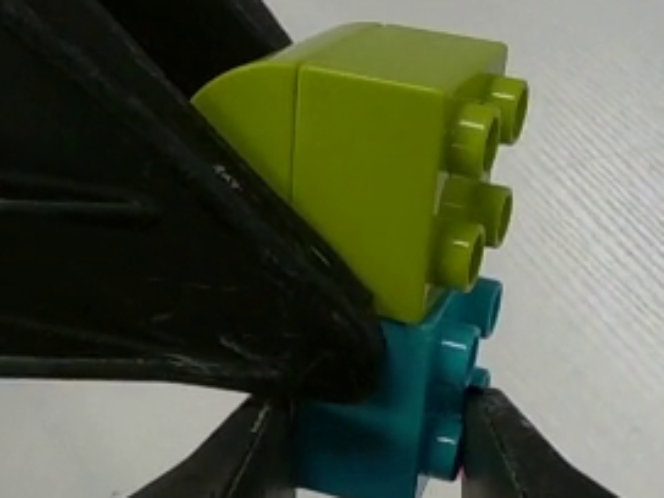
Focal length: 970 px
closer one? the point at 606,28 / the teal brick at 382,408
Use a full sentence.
For the point at 606,28 versus the teal brick at 382,408, closer to the camera is the teal brick at 382,408.

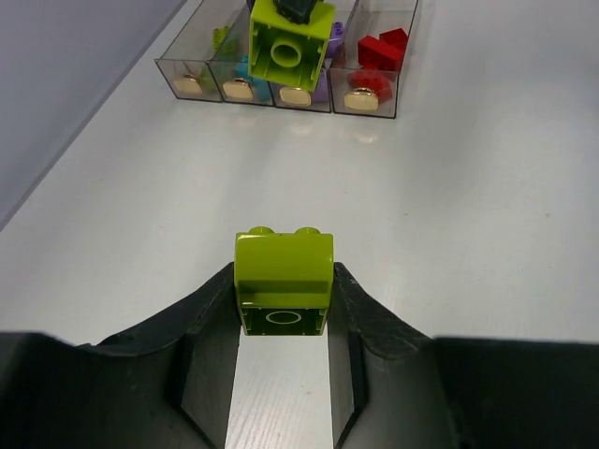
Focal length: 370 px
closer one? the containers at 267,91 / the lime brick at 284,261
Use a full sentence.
For the containers at 267,91 versus the lime brick at 284,261, closer to the camera is the lime brick.

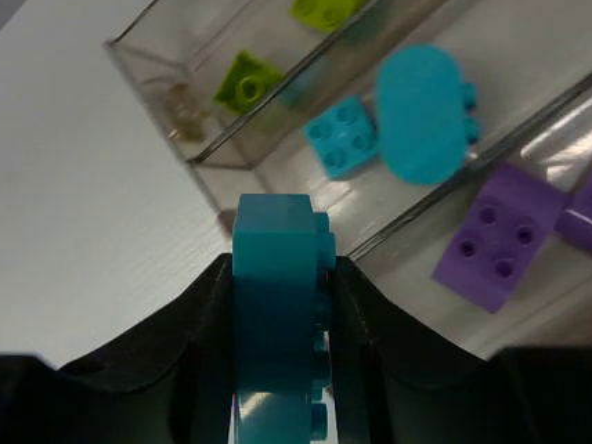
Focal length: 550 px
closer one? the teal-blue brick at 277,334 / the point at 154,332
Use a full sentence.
For the teal-blue brick at 277,334 versus the point at 154,332, closer to the camera is the point at 154,332.

